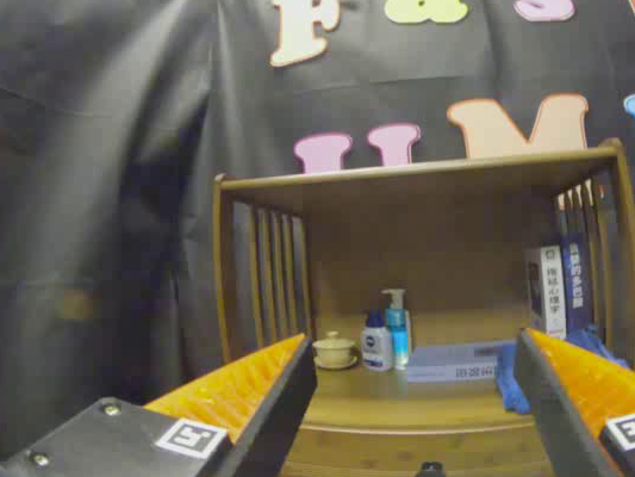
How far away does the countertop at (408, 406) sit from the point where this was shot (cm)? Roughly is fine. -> Close to 53 cm.
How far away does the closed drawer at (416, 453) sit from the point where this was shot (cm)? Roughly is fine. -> Close to 42 cm.
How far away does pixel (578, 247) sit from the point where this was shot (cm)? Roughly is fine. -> Close to 53 cm.
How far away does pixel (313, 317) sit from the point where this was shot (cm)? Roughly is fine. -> Close to 85 cm.
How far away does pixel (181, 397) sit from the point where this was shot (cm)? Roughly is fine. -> Close to 10 cm.
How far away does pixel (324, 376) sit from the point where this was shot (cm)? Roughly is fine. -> Close to 71 cm.
